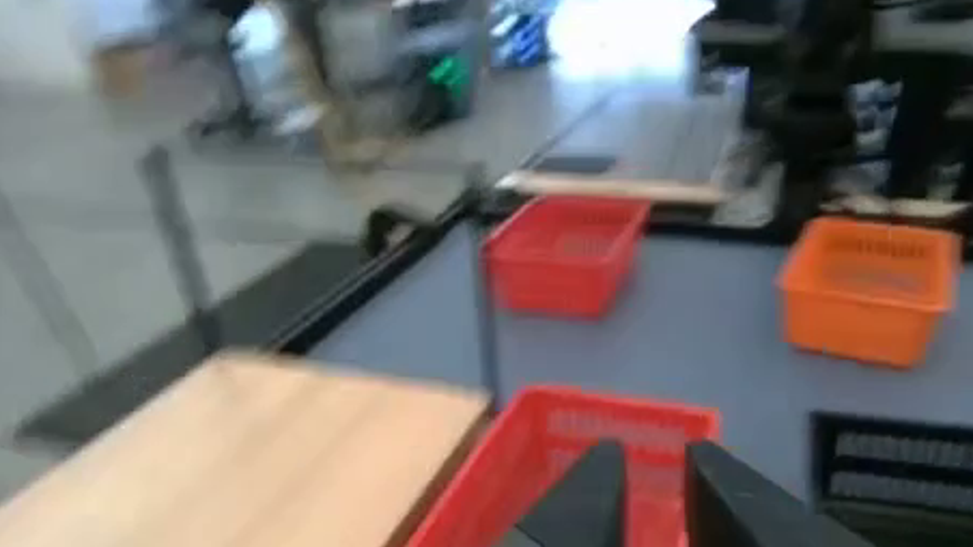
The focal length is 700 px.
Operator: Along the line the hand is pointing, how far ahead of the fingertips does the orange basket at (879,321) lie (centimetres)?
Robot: 36.4
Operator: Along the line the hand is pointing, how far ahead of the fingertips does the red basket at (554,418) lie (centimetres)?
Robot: 25.5
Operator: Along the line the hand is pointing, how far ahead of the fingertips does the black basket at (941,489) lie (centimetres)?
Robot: 22.6
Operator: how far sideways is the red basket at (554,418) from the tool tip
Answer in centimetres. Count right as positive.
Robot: -2.9
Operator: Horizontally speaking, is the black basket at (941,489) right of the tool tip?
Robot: Yes
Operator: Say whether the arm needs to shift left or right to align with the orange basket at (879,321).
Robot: right
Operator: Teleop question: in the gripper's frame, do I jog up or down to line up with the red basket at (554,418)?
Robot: down
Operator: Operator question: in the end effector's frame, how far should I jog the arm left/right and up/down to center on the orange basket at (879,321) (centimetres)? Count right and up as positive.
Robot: 19.0, -8.5
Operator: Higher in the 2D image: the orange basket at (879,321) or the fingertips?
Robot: The orange basket at (879,321)
